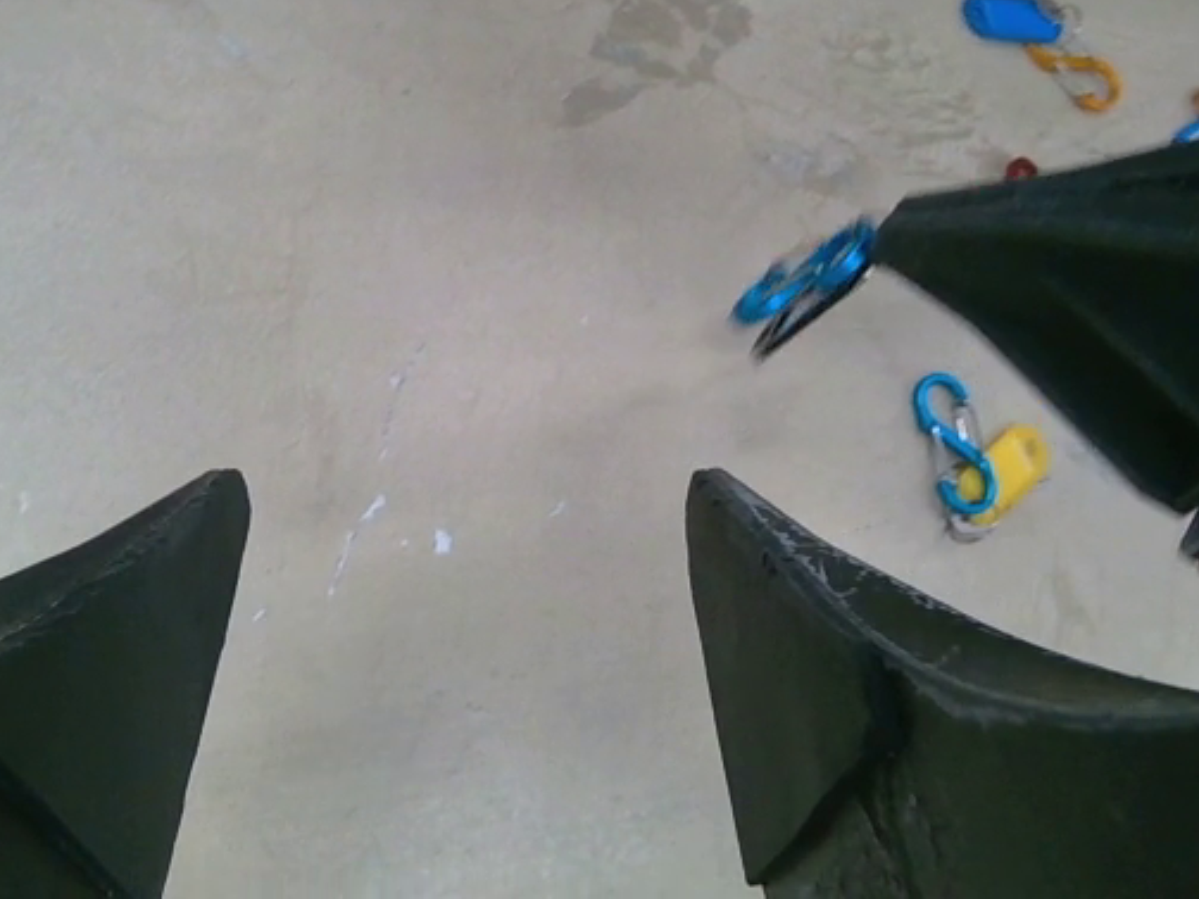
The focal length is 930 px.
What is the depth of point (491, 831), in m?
0.25
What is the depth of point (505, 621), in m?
0.27
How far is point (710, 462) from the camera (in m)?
0.30
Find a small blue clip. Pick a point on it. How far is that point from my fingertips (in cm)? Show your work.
Where the fingertips would meet: pixel (465, 492), depth: about 14.8 cm
Small blue clip: pixel (957, 436), depth: about 33.0 cm
Forward = object depth - fingertip depth = 33.0 - 14.8 = 18.2 cm
Right of the fingertips: about 16.6 cm
Down from the fingertips: about 1.1 cm
Total distance = sqrt(forward^2 + right^2 + down^2) = sqrt(18.2^2 + 16.6^2 + 1.1^2) = 24.7 cm
